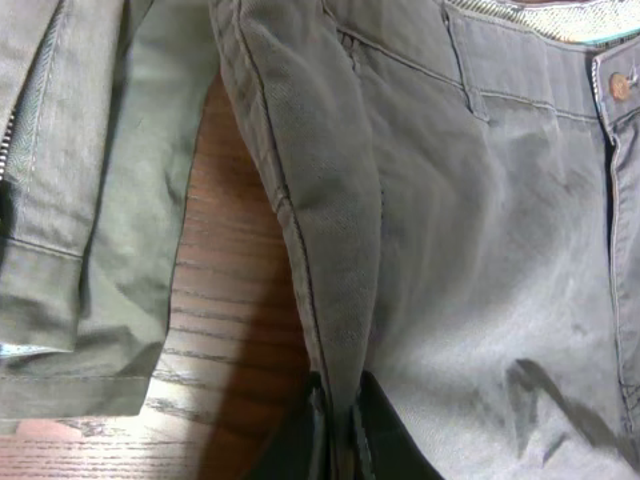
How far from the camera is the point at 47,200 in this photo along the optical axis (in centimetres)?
14.9

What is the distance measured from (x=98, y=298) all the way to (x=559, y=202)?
0.223m

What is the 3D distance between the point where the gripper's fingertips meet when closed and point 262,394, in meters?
0.133

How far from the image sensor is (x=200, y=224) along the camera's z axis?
0.200m

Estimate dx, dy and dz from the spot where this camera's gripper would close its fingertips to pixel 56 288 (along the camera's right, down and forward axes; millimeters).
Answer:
(-97, -16, 63)

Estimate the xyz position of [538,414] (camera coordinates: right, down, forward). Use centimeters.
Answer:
(11.7, 9.4, 22.6)

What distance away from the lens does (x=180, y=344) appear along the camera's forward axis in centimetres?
20.5

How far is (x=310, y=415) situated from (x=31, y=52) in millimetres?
135

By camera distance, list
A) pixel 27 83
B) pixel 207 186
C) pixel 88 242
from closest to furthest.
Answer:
pixel 27 83 → pixel 88 242 → pixel 207 186

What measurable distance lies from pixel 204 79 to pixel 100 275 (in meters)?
0.088

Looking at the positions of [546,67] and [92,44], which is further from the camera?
[546,67]

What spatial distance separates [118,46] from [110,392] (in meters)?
0.137

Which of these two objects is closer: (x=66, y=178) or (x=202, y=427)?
(x=66, y=178)

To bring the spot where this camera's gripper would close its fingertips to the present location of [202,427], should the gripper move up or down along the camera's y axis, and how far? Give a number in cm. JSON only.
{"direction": "down", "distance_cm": 5.7}

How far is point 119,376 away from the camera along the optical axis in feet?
0.618

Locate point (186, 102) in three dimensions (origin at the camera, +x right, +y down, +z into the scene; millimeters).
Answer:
(-52, -54, 172)

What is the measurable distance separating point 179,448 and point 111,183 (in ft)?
0.430

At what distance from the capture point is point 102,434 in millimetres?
203

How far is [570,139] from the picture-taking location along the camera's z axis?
22.1 centimetres

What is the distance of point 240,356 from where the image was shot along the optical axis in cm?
21.2

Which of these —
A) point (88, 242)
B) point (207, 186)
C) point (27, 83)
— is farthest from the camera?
point (207, 186)

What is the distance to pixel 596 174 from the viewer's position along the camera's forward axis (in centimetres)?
22.6

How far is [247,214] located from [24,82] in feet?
0.313

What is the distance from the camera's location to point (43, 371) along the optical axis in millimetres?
176

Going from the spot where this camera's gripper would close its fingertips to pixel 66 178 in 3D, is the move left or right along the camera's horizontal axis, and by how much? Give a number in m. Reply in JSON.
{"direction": "left", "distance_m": 0.090}

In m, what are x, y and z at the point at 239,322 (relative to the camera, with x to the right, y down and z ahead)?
(-0.038, 0.039, 0.209)

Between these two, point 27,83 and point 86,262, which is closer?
point 27,83
